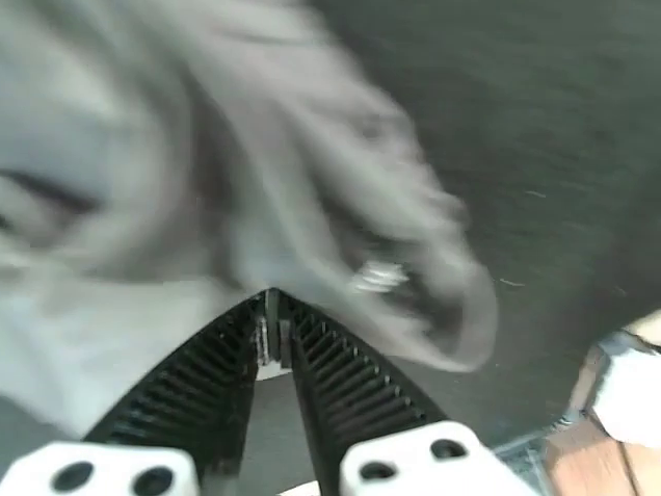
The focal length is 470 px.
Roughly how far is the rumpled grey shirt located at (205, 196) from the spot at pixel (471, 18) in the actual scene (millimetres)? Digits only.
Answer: 78
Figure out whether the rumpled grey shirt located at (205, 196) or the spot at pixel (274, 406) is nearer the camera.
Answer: rumpled grey shirt located at (205, 196)
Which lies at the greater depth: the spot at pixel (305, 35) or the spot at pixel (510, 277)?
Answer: spot at pixel (510, 277)
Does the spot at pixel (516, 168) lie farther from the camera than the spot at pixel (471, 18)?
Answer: yes
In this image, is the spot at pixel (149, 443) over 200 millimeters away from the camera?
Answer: no
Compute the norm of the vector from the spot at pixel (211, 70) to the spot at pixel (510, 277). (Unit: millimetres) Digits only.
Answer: 111
